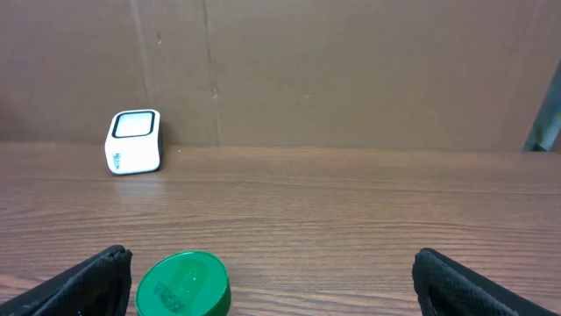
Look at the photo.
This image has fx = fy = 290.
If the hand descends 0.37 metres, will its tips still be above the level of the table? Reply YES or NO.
NO

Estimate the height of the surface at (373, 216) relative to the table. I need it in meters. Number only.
0.000

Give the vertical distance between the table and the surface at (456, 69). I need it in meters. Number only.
0.170

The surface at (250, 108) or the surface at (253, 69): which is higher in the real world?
surface at (253, 69)

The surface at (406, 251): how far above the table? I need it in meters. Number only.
0.000

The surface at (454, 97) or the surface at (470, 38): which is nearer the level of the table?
surface at (454, 97)

